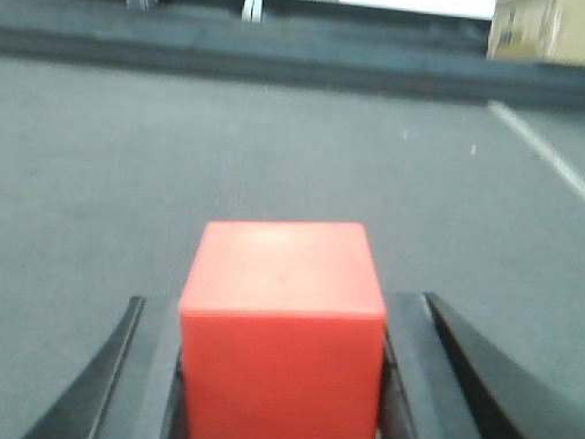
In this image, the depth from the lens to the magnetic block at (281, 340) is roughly 9.2 cm.
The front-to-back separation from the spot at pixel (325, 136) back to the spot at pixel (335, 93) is 15.0 cm.
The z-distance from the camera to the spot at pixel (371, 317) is 9.1 cm.
